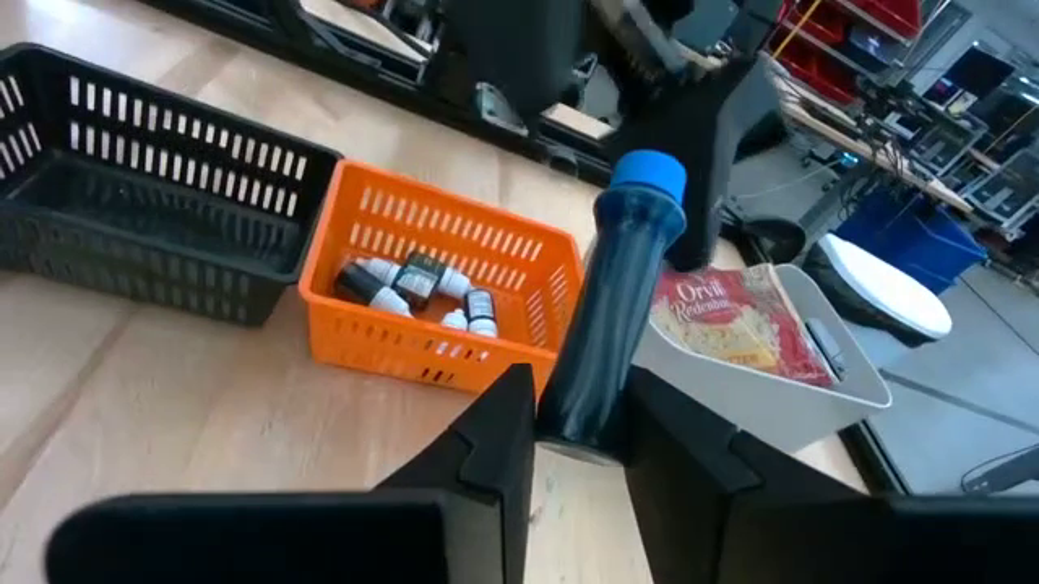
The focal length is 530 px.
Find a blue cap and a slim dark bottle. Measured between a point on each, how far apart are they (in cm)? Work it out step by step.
Blue cap: at (650, 174), depth: about 10.7 cm
Slim dark bottle: at (604, 309), depth: about 9.7 cm
Offset across the image: about 2.9 cm
Depth offset = 10.7 - 9.7 = 1.0 cm
Distance = sqrt(offset across the image^2 + depth offset^2) = sqrt(2.9^2 + 1.0^2) = 3.1 cm
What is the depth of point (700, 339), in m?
0.338
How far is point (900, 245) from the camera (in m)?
2.486
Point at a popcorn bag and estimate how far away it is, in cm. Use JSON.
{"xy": [739, 326], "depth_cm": 35.6}
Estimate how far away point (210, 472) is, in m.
0.203
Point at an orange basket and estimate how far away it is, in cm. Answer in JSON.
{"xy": [440, 300], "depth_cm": 32.1}
